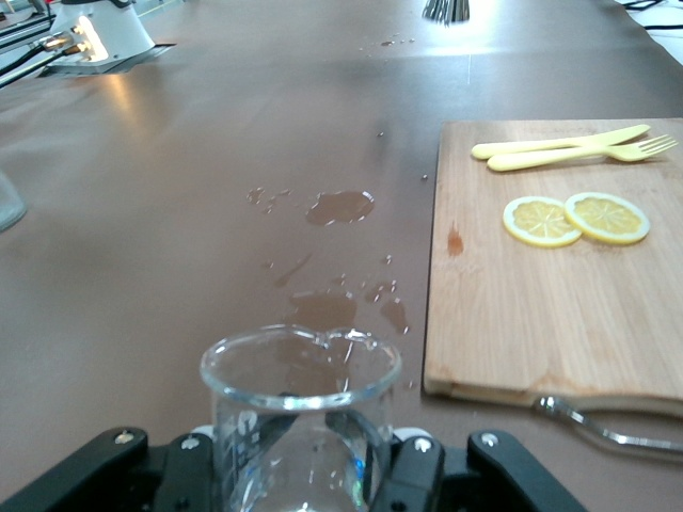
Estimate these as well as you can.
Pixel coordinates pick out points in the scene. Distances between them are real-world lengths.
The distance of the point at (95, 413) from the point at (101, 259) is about 6.5 inches.
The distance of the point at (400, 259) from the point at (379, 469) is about 9.3 inches.
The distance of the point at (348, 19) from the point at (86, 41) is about 21.6 inches.
